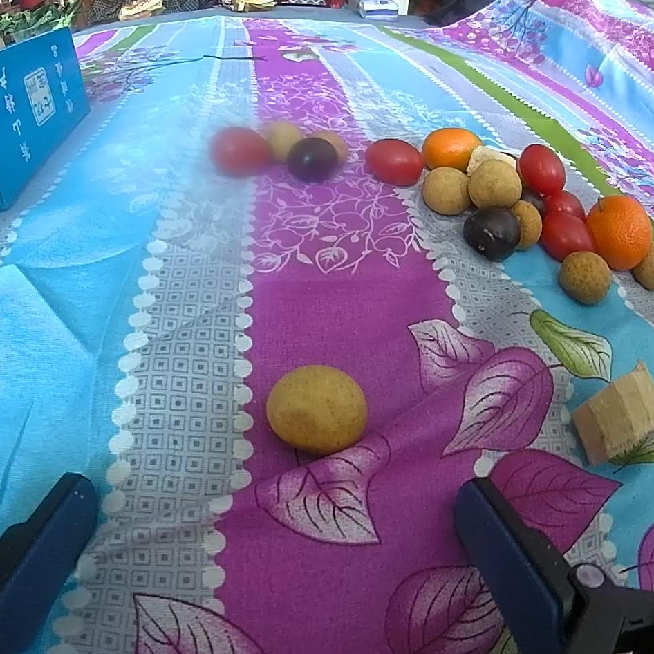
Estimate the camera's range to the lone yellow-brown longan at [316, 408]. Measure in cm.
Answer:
10.5 centimeters
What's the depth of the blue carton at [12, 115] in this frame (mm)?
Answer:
174 millimeters
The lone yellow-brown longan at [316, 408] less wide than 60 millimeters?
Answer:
Yes
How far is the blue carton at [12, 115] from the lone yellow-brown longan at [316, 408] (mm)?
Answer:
227 millimeters
